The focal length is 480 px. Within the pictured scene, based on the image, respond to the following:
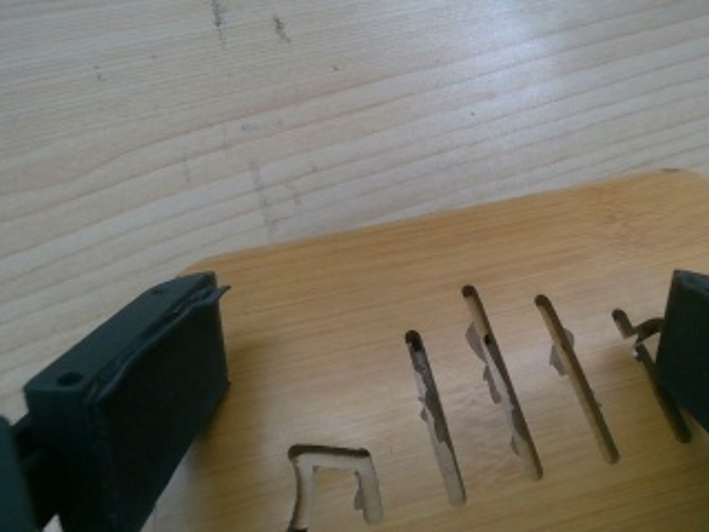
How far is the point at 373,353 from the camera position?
10.2cm

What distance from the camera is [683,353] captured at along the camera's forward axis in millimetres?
77

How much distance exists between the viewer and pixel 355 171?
5.47 inches

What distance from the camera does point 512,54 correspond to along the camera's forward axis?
162 mm

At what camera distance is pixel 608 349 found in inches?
3.87

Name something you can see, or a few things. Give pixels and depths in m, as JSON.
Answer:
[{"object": "slotted wooden coaster", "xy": [364, 267], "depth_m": 0.113}]

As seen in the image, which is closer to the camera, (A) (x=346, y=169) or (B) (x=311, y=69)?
(A) (x=346, y=169)

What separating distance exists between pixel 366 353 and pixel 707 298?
0.063 metres

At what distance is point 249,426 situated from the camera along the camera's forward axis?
0.097 metres

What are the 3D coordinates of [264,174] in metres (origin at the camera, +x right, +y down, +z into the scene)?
(-0.025, -0.026, 0.141)

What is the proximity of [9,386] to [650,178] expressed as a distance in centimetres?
16.3

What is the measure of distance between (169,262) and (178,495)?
0.058m

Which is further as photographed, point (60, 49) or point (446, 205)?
point (60, 49)

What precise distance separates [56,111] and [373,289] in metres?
0.123

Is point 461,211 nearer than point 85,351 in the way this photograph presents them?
No

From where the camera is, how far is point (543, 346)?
10.0cm

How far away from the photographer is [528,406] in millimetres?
94

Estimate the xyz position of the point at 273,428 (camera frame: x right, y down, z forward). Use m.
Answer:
(-0.016, 0.032, 0.096)
